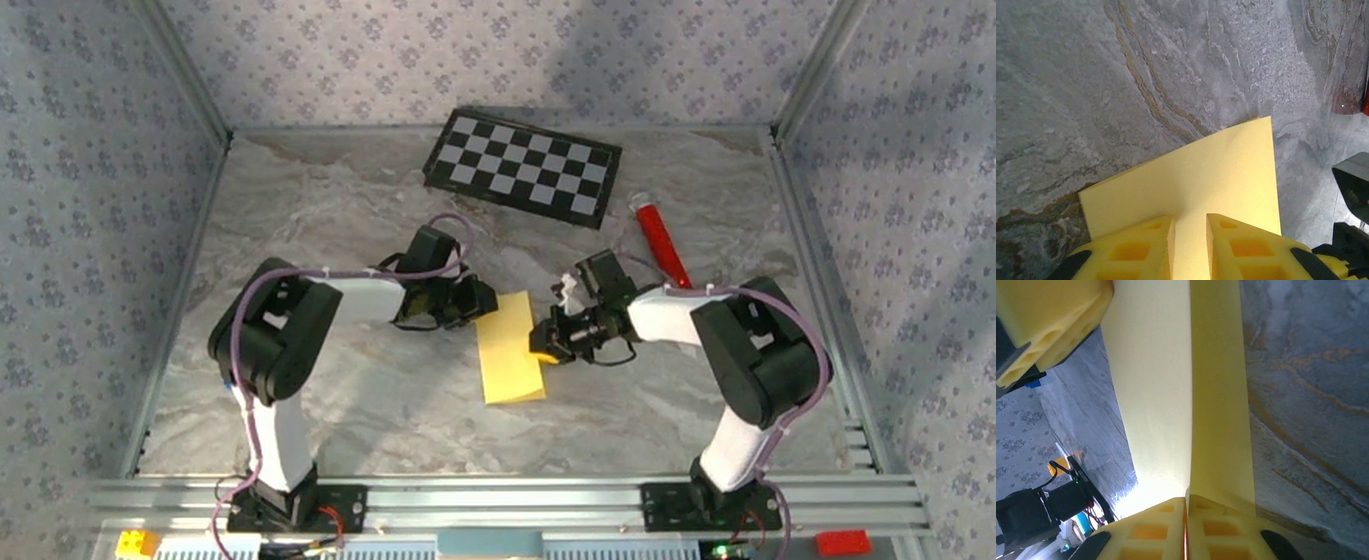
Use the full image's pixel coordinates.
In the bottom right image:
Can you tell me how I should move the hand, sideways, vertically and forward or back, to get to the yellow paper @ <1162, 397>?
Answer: 11 millimetres left, 37 millimetres up and 31 millimetres forward in the hand's frame.
